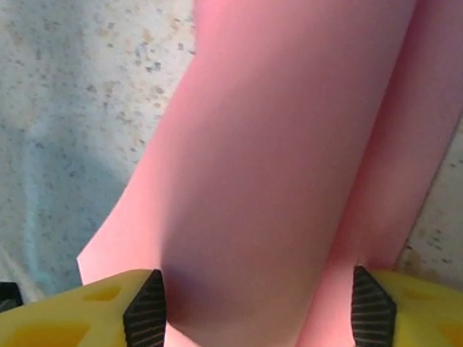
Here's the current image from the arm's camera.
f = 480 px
The lateral offset of the paper at 243,183 from the gripper fingertips is 3 millimetres to the left.
The camera sees the paper at 243,183 at a depth of 86 millimetres.
